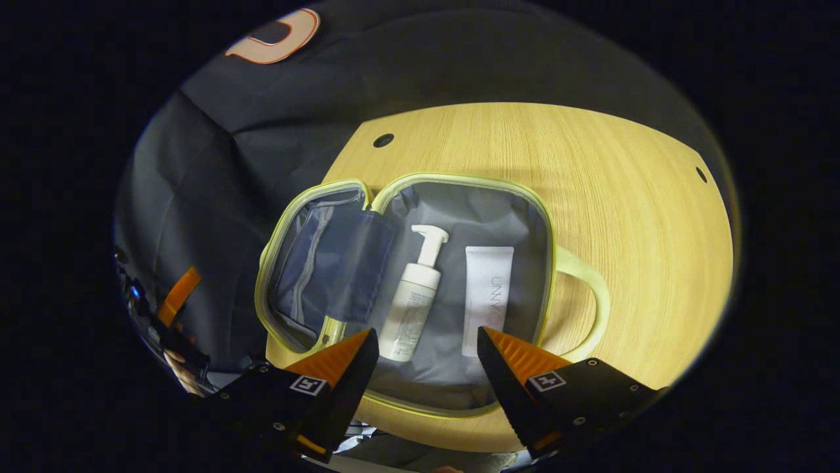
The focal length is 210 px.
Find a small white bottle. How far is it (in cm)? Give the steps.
Location: (421, 278)
Endpoints: (397, 288), (433, 299)
Span in the image = √((433 - 397)² + (299 - 288)²) = 38 px
Real span ≈ 4.9 cm
Depth = focal length · real span / span in the image = 210 · 4.9 / 38 = 27.1 cm
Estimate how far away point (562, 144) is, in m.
0.287
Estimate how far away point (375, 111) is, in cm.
42.5
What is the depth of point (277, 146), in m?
0.494
